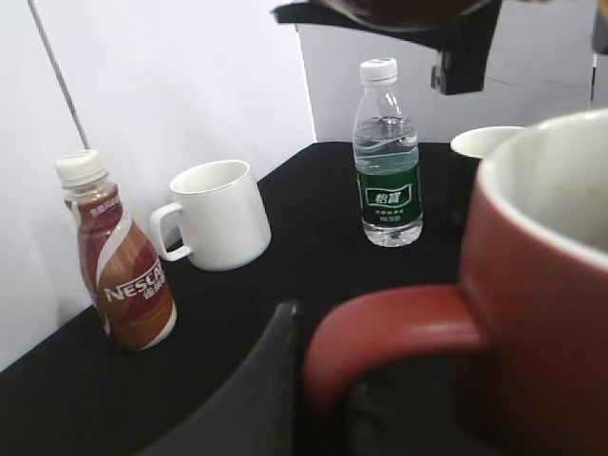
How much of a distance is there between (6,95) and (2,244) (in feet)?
0.40

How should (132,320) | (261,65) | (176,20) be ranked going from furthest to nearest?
(261,65), (176,20), (132,320)

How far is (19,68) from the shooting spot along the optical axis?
0.39 m

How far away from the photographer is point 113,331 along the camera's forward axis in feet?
1.21

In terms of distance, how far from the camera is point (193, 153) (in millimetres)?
554

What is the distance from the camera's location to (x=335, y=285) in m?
0.41

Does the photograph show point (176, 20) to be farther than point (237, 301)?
Yes

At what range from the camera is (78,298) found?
1.458 feet

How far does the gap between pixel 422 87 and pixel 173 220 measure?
39.9 centimetres

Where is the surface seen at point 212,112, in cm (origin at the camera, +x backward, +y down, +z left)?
(-57.5, -12.3, 11.3)

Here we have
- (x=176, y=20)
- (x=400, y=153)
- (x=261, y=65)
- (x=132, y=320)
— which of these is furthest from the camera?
(x=261, y=65)

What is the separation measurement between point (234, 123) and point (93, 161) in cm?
29.2

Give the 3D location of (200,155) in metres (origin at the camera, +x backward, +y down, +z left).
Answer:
(-0.565, -0.069, 0.125)

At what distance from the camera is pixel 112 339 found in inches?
14.91

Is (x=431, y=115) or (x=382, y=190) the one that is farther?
(x=431, y=115)

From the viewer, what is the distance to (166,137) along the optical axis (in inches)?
20.45

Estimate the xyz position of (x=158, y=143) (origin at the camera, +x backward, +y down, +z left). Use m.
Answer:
(-0.510, -0.074, 0.159)

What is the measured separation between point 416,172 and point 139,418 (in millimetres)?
303

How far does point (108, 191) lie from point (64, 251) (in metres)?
0.12

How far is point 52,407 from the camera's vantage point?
339mm

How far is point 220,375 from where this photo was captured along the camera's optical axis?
33.8cm

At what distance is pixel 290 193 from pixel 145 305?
0.925 ft

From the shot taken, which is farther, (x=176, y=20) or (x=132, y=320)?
(x=176, y=20)
